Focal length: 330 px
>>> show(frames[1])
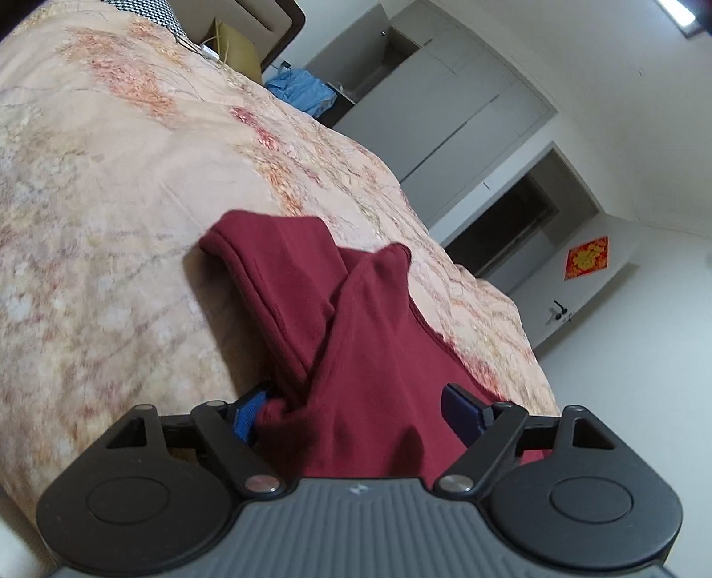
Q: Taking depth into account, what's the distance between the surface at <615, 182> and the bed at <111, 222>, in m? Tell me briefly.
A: Close to 3.57 metres.
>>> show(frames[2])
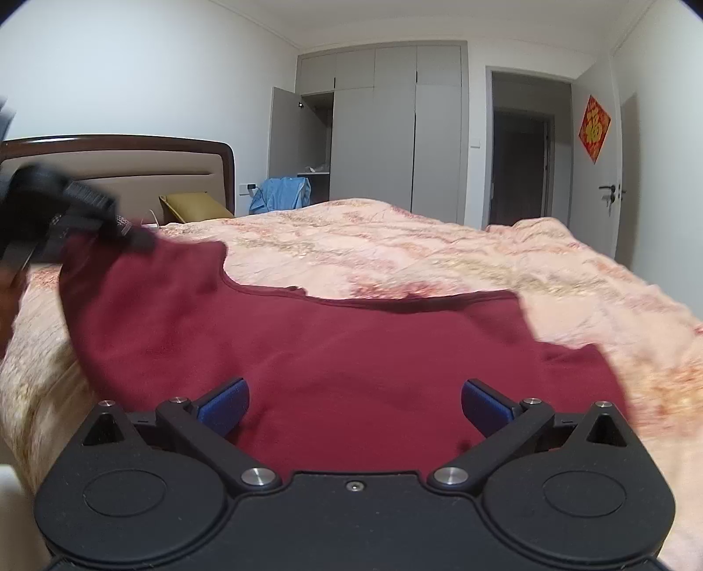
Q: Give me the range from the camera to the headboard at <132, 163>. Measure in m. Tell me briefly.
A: Roughly 1.41 metres.
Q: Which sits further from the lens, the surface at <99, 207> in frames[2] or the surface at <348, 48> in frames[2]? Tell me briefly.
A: The surface at <348, 48> in frames[2] is the more distant one.
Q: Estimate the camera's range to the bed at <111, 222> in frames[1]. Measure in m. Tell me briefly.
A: It's roughly 0.13 metres from the lens.
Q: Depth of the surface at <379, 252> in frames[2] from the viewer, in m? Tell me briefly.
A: 0.71 metres.
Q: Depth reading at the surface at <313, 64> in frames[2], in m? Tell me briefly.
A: I'd estimate 2.72 metres.
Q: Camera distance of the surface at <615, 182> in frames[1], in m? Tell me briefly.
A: About 2.31 metres.
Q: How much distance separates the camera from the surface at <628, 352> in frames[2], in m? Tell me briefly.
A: The camera is 0.25 metres from the surface at <628, 352> in frames[2].
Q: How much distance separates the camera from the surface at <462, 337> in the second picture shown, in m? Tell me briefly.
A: That's 0.26 metres.
